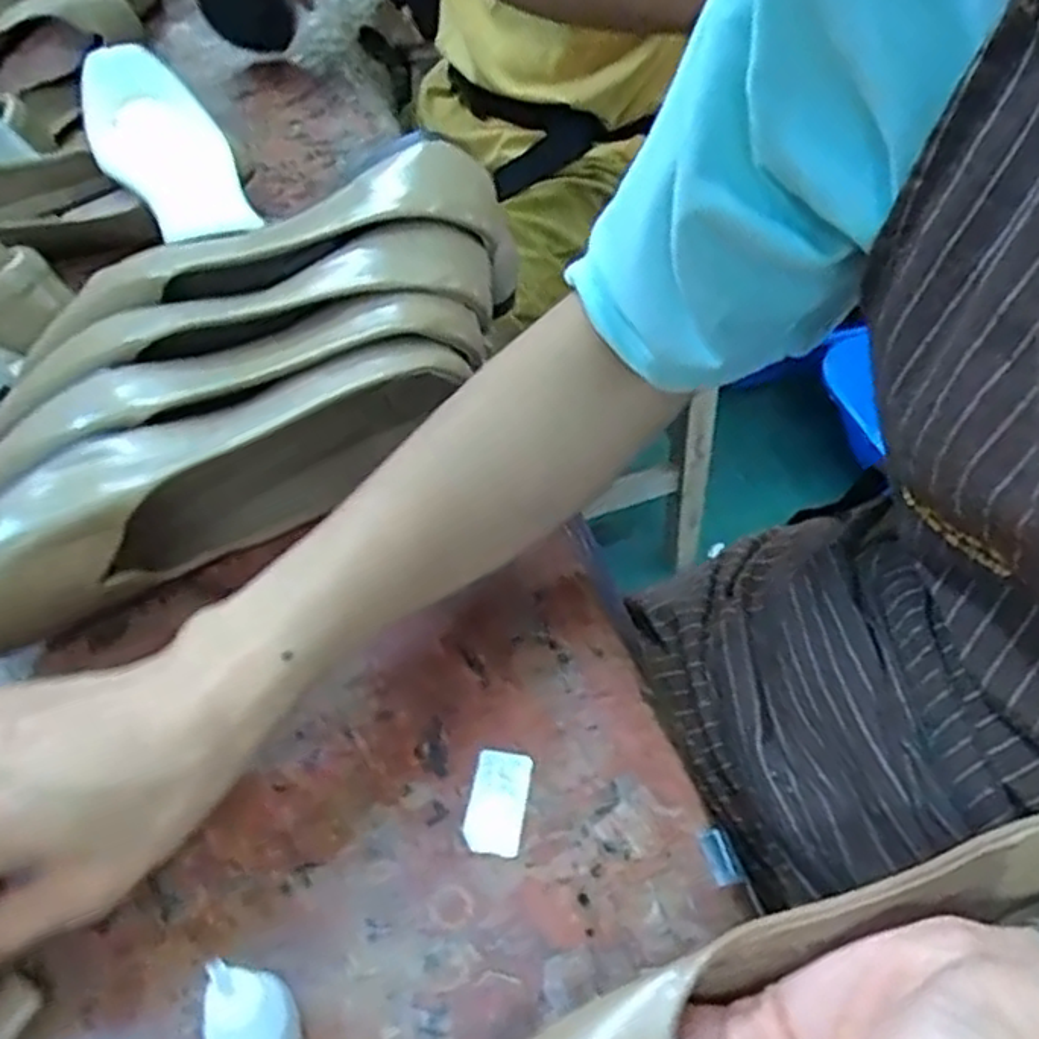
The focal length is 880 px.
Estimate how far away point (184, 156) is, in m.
0.640
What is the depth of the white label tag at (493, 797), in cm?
33.1
